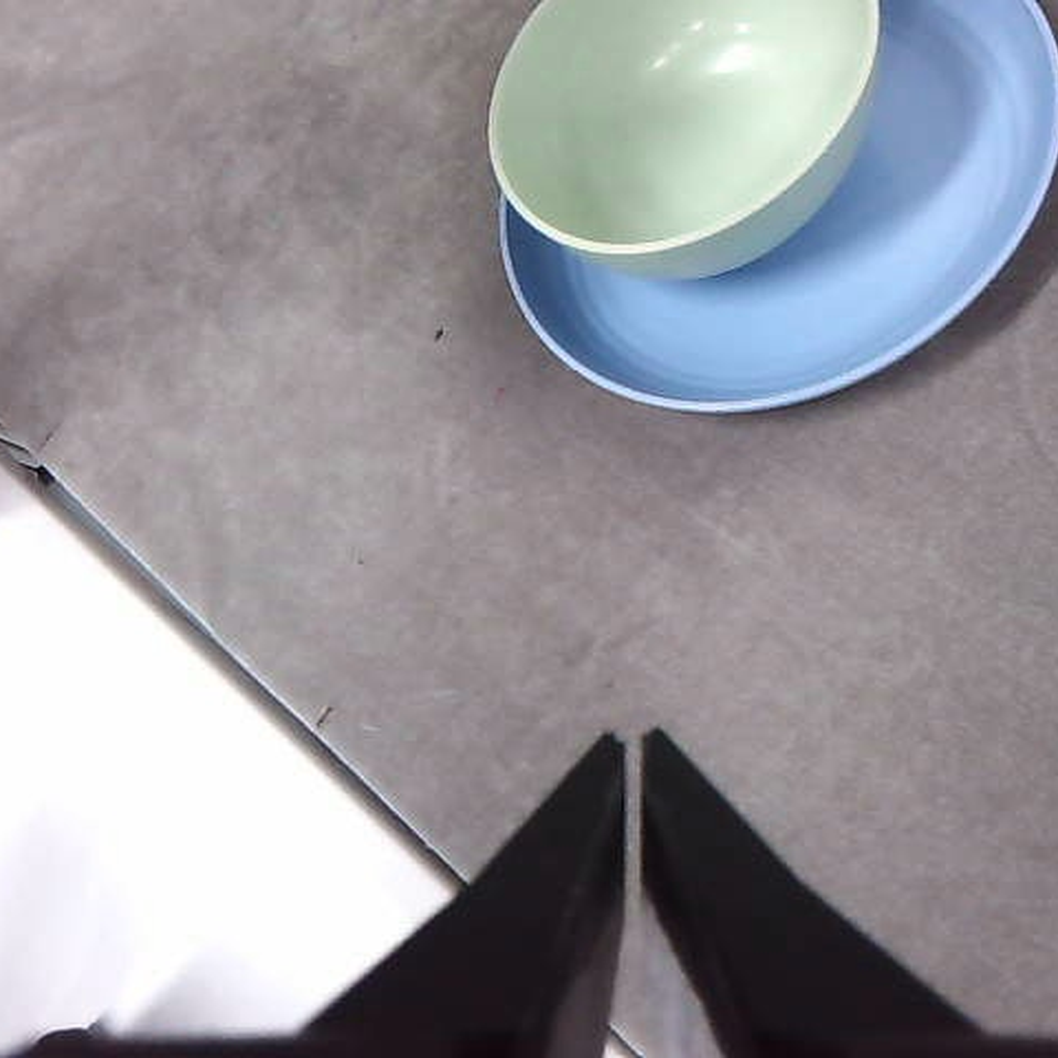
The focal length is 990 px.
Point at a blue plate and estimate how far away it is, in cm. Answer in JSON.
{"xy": [935, 203], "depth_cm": 34.3}
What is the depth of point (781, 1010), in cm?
6.8
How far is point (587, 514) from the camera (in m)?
0.36
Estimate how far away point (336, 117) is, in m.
0.47
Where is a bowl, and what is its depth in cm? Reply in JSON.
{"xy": [671, 133], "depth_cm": 39.0}
